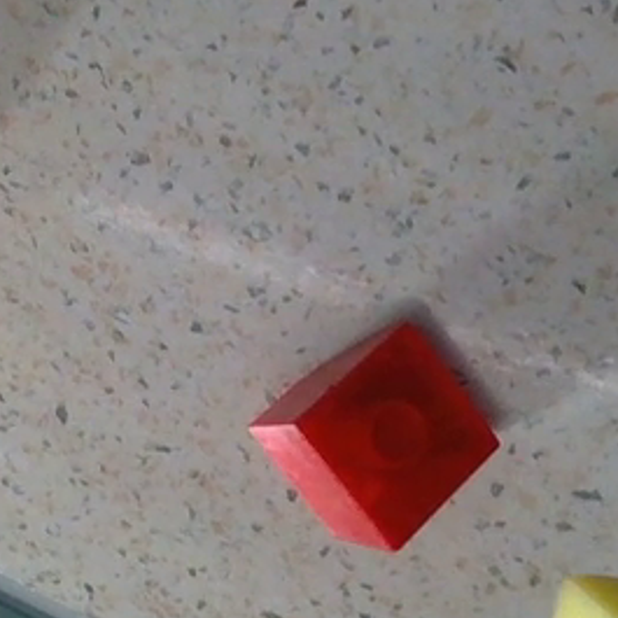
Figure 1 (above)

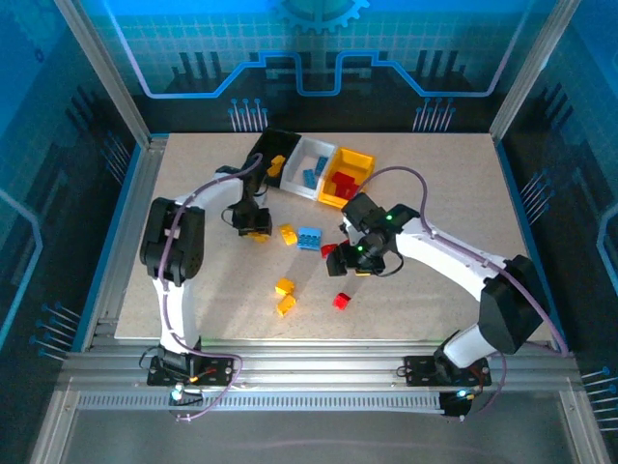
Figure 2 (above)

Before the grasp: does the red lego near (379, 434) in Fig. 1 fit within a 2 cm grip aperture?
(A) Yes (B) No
B
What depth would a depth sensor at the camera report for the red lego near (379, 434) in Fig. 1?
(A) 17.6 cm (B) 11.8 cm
A
